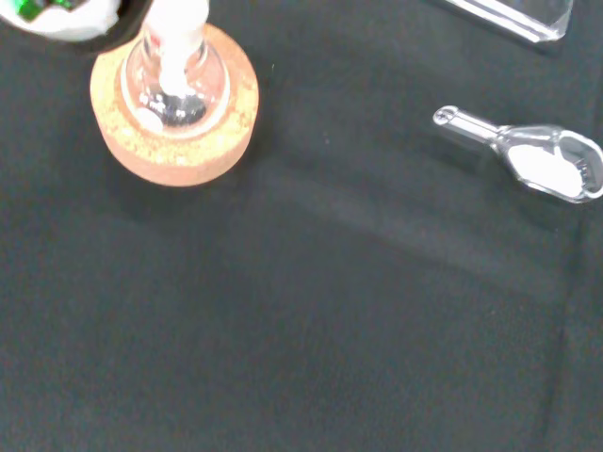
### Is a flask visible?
Yes.

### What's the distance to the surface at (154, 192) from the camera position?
Around 29.4 cm.

